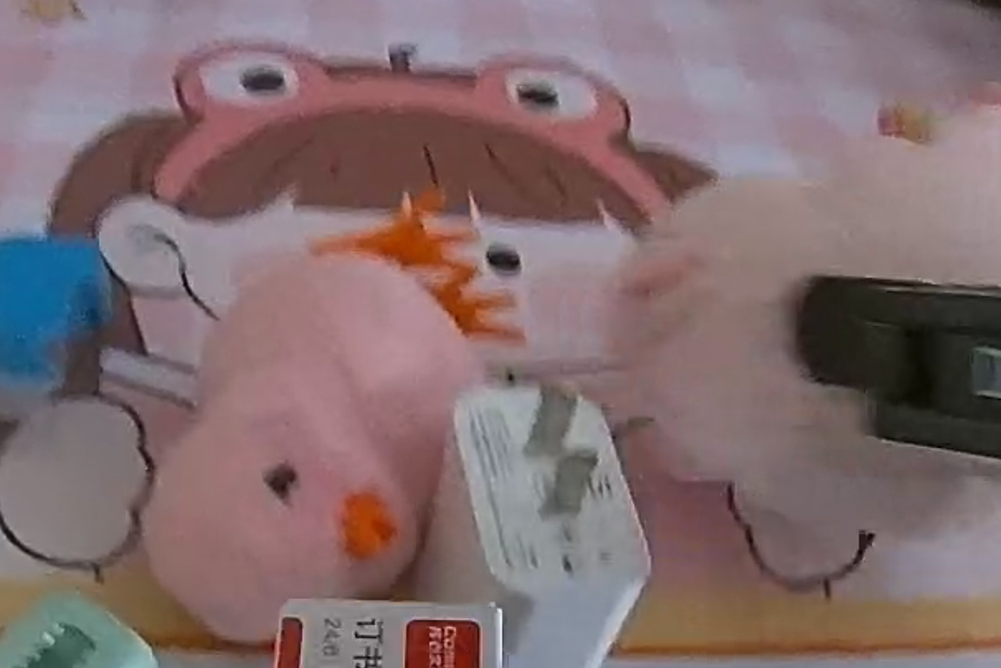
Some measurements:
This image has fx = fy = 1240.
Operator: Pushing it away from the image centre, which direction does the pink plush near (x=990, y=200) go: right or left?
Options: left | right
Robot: right
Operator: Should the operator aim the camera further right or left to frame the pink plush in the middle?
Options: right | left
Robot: right
